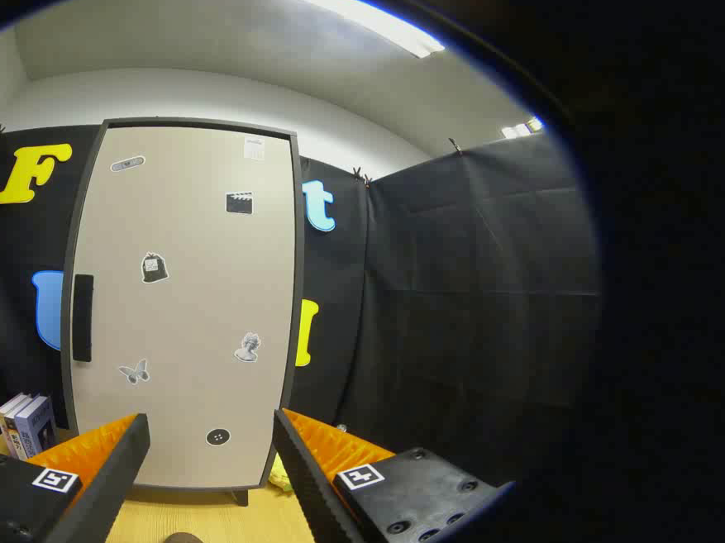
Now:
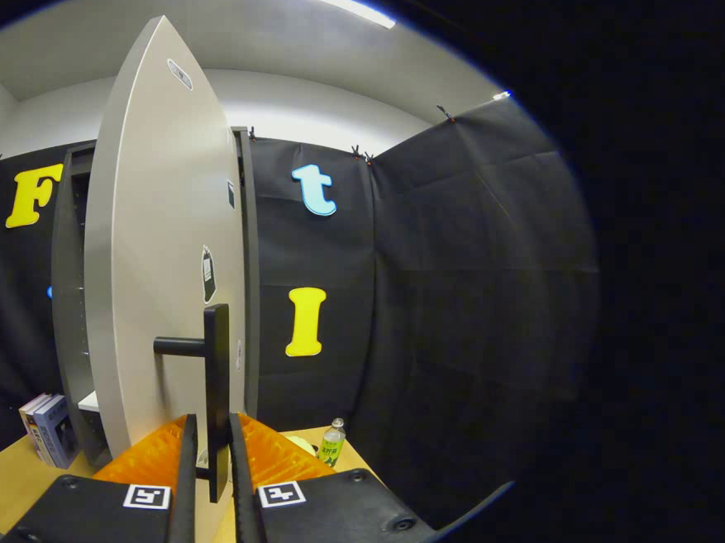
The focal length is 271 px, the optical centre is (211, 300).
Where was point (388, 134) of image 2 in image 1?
[386, 159]
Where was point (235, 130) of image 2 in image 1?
[284, 137]
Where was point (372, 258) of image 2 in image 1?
[361, 276]
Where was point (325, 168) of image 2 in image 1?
[328, 185]
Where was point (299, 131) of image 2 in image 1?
[305, 147]
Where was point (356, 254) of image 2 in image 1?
[347, 271]
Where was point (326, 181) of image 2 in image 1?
[328, 198]
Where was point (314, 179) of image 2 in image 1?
[318, 195]
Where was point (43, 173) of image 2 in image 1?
[46, 151]
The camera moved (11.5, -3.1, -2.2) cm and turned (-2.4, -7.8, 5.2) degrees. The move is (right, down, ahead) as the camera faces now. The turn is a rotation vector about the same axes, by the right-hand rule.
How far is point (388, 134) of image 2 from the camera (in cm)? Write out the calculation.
Same point in image 1: (386, 159)
Lens distortion: too large to triangulate
Depth: about 102.9 cm
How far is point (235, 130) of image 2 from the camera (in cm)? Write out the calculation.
Same point in image 1: (284, 137)
Lens distortion: too large to triangulate
Depth: about 39.8 cm
